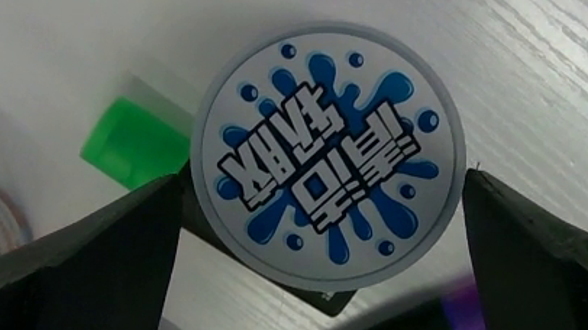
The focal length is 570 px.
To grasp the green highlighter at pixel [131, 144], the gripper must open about 31 mm.
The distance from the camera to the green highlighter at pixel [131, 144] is 190 mm.
